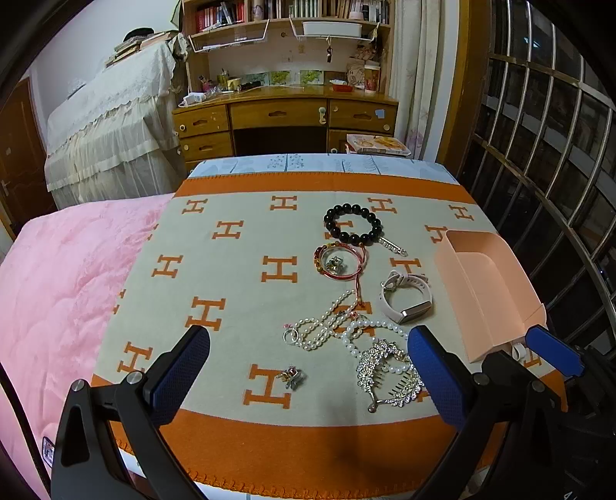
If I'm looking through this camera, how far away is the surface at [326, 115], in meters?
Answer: 0.993 m
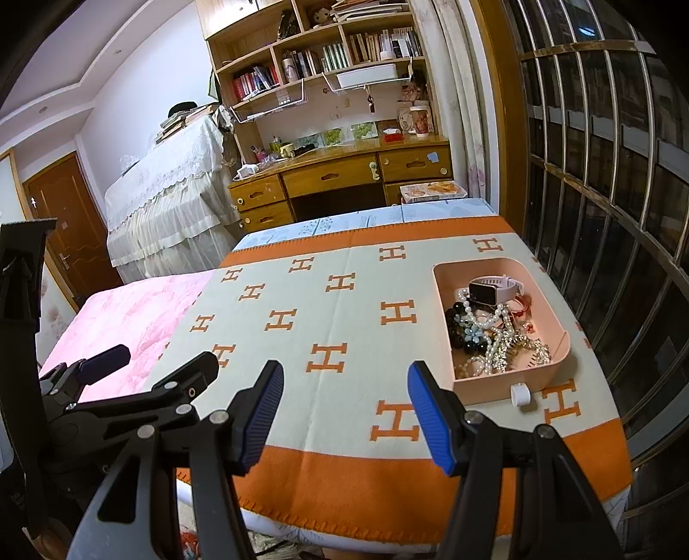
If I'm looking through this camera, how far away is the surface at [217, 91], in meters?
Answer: 1.072 m
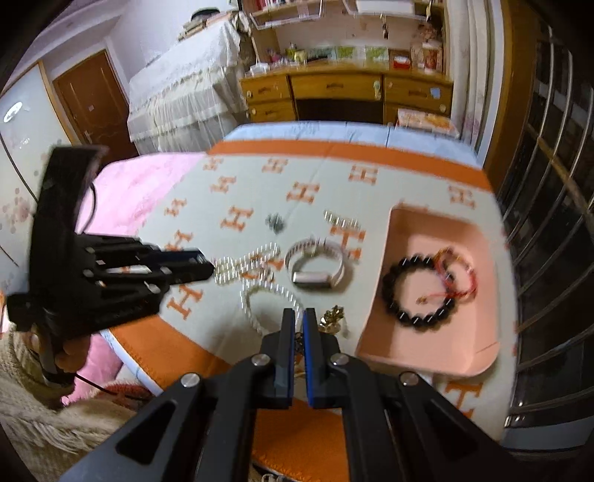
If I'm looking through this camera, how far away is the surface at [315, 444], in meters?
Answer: 0.155 m
